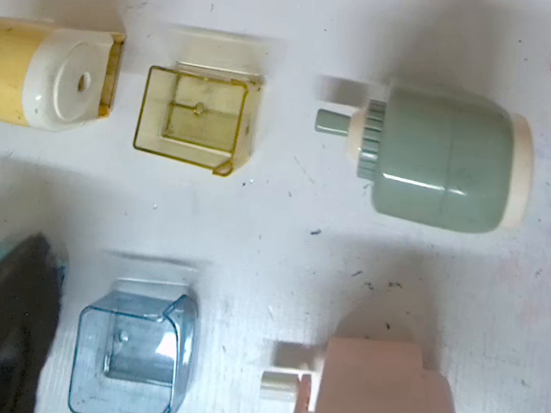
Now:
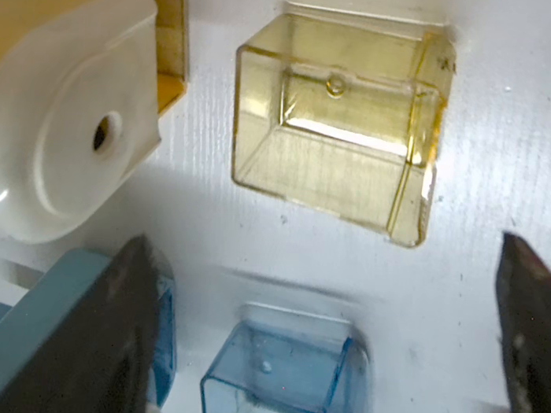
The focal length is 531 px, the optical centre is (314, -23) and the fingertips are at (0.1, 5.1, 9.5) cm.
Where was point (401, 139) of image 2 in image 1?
[231, 142]
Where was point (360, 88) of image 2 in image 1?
[212, 113]
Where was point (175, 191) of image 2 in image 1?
[84, 192]
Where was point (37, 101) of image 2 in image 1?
[64, 51]
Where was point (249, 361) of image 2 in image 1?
[115, 305]
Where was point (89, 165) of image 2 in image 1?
[74, 97]
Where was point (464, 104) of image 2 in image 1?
[265, 121]
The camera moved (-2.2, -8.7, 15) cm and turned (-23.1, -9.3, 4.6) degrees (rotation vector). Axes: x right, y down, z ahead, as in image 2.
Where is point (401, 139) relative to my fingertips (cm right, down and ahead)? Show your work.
In image 1: (231, 142)
Lens distortion: small
With the camera's turn undone = (231, 142) rotated by (23.1, 9.3, -4.6) degrees = (325, -76)
Shift in y = -76 − 139 = -215 px
Pixels from centre = -76 − (-23) = -53 px
Depth = (focal length × move down − pixels from centre × move ahead) / shift = (531 × (-8.7) − (-53) × 15) / (-215) = (-4619.7 − (-795)) / (-215) = -3824.7 / (-215) = 17.8 cm
Right of the camera ≈ 2.9 cm
Down from the camera ≈ 5.1 cm
Offset = (right, down, depth) − fingertips = (2.9, 5.1, 17.8) − (0.1, 5.1, 9.5) = (2.8, 0.0, 8.3) cm
If I closed now, would that point be between the fingertips? no
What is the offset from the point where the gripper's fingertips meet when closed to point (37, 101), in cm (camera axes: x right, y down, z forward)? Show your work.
In image 1: (64, 51)
Lens distortion: small
With the camera's turn undone = (64, 51) rotated by (23.1, 9.3, -4.6) degrees = (158, -149)
Shift in y = -149 − 101 = -250 px
Pixels from centre = -149 − (-23) = -126 px
Depth = (focal length × move down − pixels from centre × move ahead) / shift = (531 × (-8.7) − (-126) × 15) / (-250) = (-4619.7 − (-1890)) / (-250) = -2729.7 / (-250) = 10.9 cm
Right of the camera = (x − centre x) × depth / focal length = (37 − 314) × 10.9 / 531 = -5.7 cm
Down from the camera = (y − centre y) × depth / focal length = (101 − (-23)) × 10.9 / 531 = 2.5 cm
Offset = (right, down, depth) − fingertips = (-5.7, 2.5, 10.9) − (0.1, 5.1, 9.5) = (-5.8, -2.6, 1.4) cm
If I closed now, would that point be between the fingertips? no
